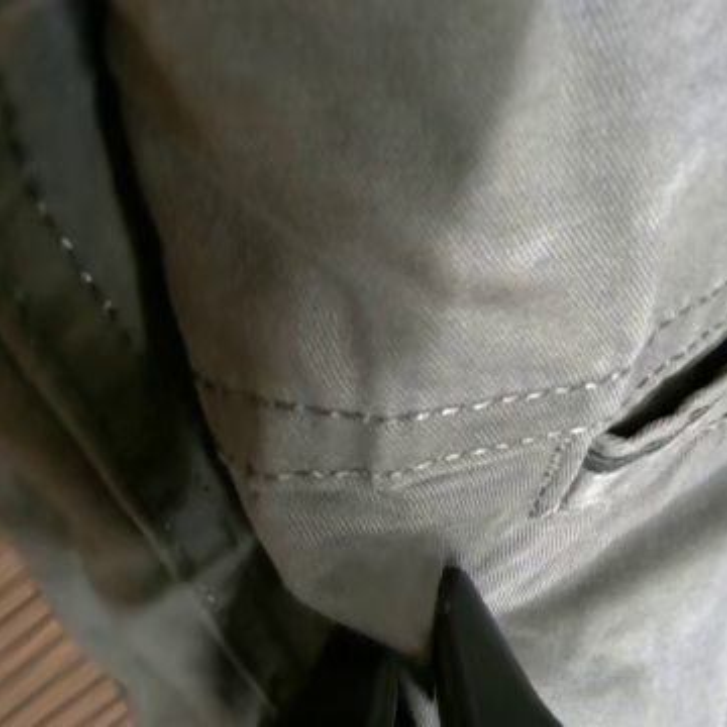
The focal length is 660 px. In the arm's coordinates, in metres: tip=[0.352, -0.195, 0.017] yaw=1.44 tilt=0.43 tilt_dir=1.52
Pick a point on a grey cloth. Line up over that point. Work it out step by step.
Grey cloth: pixel (653, 324)
Going straight down, the gripper lands at: (376, 536)
Gap right in the image ≈ 0.065 m
Gap up in the image ≈ 0.024 m
Image right, in the arm's axes = (cos(yaw), sin(yaw)) = (cos(1.44), sin(1.44)) = (0.130, 0.991)
Image up, in the arm's axes = (-sin(yaw), cos(yaw)) = (-0.991, 0.130)
Move = gap right × image right + gap up × image up = 0.065 × (0.130, 0.991) + 0.024 × (-0.991, 0.130) = (-0.015, 0.068) m
New position = tip + move = (0.352, -0.195) + (-0.015, 0.068) = (0.337, -0.127) m
Distance to move = √((-0.015)² + 0.068²) = 0.070 m
Lined up to begin with (within 0.02 m)? 0.070 ≥ 0.02, so no
